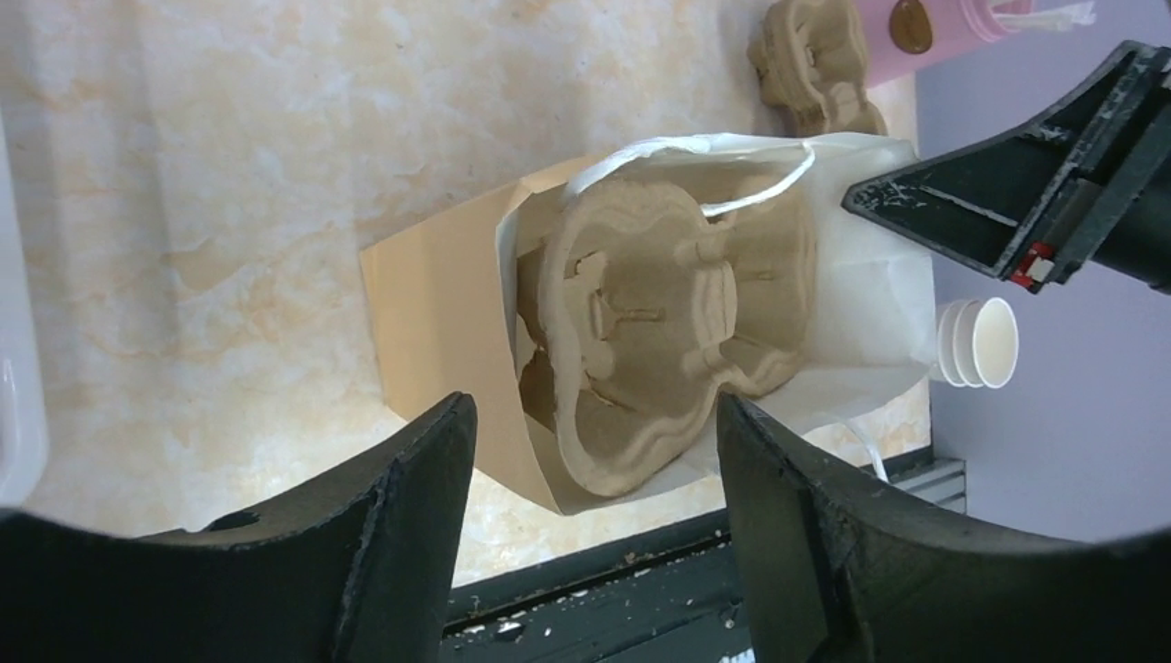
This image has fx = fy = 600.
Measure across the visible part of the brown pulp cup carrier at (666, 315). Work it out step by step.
Actual size ≈ 10.4 cm
Edge pixels: (666, 181), (666, 463)
Size in the image = 463 - 181 = 282 px
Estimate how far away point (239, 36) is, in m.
0.372
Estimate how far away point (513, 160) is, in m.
0.469
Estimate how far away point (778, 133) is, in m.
0.623
